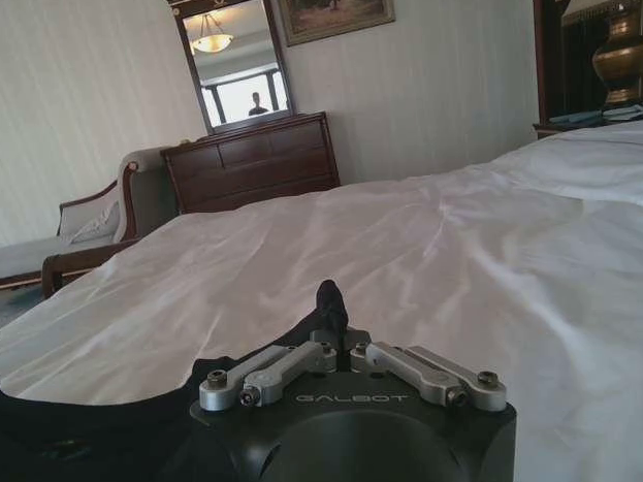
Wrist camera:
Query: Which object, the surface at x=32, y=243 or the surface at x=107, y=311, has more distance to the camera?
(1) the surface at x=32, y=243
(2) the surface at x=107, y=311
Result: 1
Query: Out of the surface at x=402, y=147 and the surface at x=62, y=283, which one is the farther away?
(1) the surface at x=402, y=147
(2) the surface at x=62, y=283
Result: 1
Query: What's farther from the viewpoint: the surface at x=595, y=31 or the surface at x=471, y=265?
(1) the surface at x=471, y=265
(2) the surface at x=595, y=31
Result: 2
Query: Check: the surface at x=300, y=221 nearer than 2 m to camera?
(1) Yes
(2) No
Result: 1
